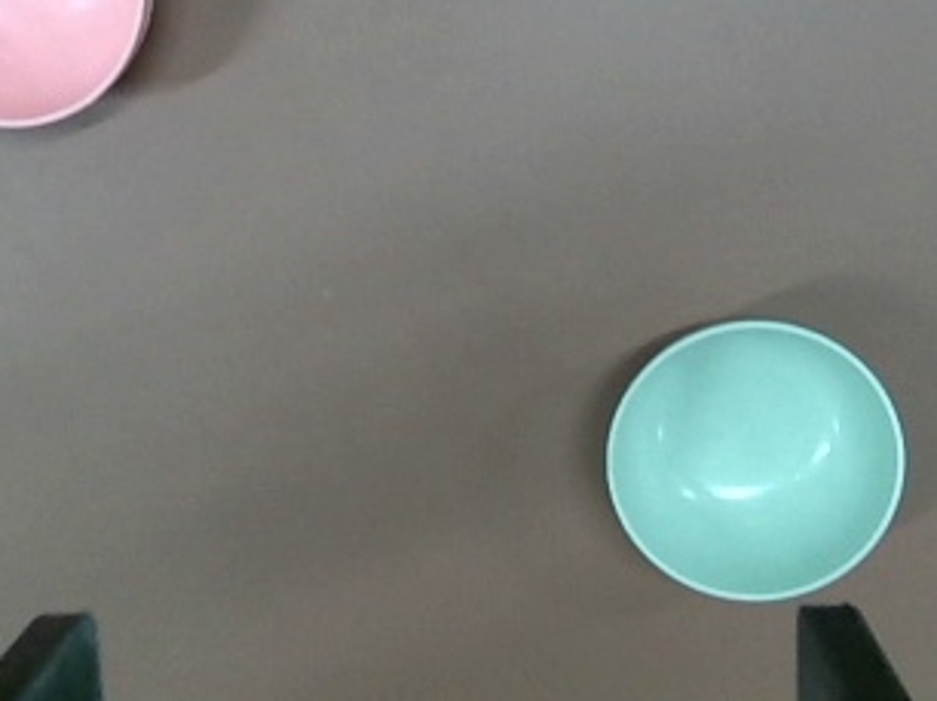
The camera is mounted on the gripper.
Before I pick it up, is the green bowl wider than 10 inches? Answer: No.
